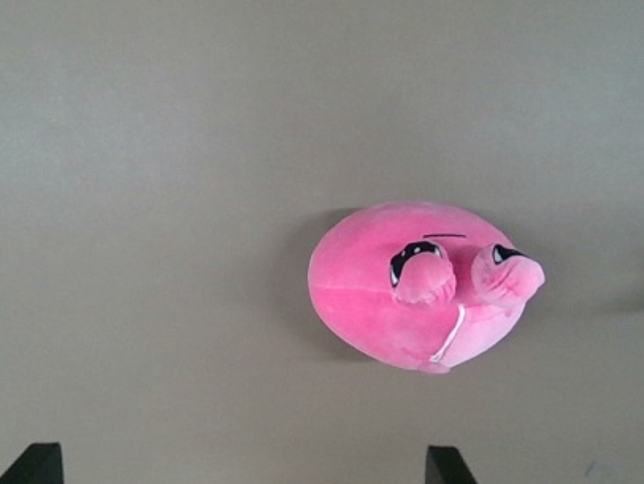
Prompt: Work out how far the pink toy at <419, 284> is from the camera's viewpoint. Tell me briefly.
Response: The range from the camera to the pink toy at <419, 284> is 43.5 centimeters.

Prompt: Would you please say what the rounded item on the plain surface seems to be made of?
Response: It seems to be made of soft, fuzzy fabric with stuffing inside.

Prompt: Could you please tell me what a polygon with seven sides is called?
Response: A heptagon

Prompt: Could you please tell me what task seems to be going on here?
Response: Possibly getting ready to pick something up

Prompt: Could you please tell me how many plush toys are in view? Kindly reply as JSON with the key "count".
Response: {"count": 1}

